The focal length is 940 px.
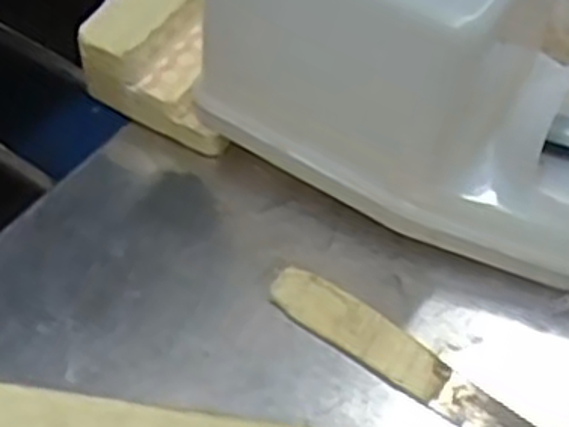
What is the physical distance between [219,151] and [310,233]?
5.6 centimetres

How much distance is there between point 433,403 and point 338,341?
0.040m

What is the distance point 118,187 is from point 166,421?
0.311m

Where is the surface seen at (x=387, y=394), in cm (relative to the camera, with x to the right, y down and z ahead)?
(3.6, 6.4, 33.6)

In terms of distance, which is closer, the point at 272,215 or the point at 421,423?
the point at 421,423

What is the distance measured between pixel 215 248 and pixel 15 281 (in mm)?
79

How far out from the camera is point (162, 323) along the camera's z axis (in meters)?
0.355

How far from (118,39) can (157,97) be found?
1.16 inches

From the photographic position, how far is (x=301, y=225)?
1.257 ft

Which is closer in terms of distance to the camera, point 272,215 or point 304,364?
point 304,364

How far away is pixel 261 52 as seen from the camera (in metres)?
0.356

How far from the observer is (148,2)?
0.409 meters

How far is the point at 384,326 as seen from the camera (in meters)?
0.348

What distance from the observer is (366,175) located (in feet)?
1.194

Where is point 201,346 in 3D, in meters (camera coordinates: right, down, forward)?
(-0.031, 0.049, 0.349)

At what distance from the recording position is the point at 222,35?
0.363m

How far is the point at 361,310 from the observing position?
35.1cm

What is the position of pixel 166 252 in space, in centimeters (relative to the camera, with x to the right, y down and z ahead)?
(-4.7, 1.6, 37.6)

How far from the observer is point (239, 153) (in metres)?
0.400

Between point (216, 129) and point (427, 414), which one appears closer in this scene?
point (427, 414)

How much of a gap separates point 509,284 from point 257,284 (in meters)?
0.096
